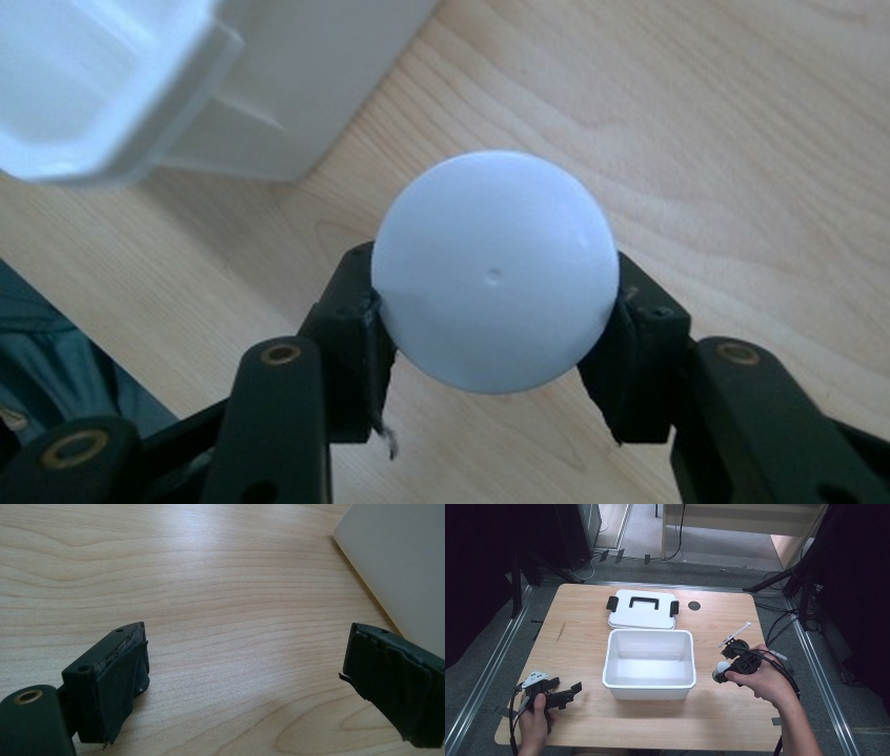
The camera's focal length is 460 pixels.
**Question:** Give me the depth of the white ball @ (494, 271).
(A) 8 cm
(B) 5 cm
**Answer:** A

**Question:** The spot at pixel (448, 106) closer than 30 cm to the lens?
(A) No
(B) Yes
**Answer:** B

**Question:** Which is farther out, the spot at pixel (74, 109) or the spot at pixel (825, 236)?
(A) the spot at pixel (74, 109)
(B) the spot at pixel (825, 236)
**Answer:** B

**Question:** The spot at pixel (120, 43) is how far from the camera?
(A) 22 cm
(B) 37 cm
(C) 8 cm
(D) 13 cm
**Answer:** A

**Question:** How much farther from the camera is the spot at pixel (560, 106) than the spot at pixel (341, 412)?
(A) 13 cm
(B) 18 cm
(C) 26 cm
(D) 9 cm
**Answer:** A

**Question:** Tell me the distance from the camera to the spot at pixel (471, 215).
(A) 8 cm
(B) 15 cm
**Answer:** A

